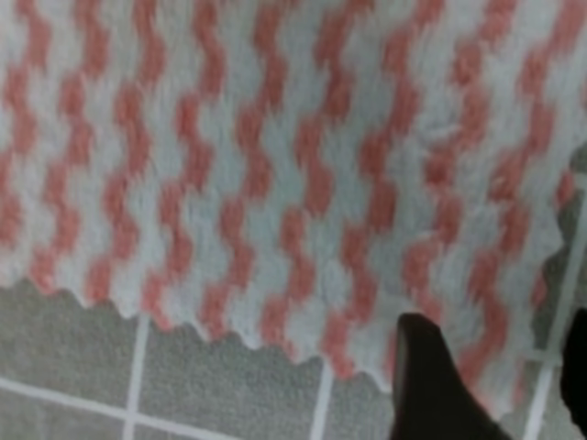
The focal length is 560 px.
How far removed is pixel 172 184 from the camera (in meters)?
0.133

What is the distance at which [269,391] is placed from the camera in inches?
5.43

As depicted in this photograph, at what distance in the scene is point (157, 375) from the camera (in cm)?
14.4

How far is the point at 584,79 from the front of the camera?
0.386ft

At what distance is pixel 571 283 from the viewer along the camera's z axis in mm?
125

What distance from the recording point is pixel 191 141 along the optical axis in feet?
0.429

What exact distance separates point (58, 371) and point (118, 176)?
0.055 meters

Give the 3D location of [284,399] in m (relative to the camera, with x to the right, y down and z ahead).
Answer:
(0.000, 0.040, 0.138)

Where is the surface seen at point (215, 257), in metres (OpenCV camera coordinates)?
(-0.016, 0.005, 0.133)

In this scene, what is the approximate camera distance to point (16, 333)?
0.147 metres

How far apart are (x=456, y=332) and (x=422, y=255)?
19 mm

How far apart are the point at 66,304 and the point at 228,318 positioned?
0.043m

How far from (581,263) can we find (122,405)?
0.382 feet

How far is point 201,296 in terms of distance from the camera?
13.5 centimetres

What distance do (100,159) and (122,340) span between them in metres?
0.046

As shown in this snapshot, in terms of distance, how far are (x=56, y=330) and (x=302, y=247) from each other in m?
0.068

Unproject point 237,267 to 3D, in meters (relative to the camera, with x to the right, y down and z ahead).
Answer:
(-0.011, 0.007, 0.133)

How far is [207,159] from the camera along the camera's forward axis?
13.1 centimetres
